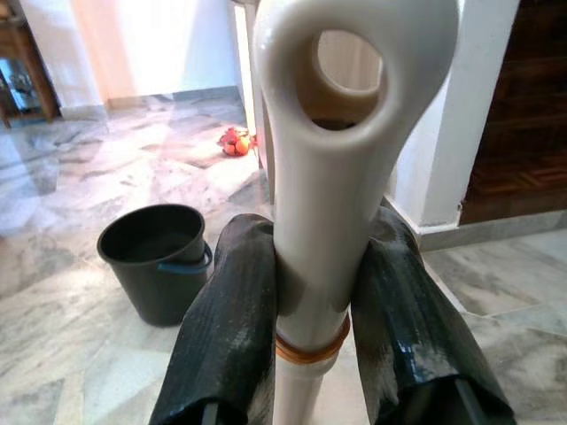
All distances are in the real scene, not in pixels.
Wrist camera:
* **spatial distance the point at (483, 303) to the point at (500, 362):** 186 mm
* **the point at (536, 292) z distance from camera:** 1055 mm
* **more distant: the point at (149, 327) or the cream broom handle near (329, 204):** the point at (149, 327)
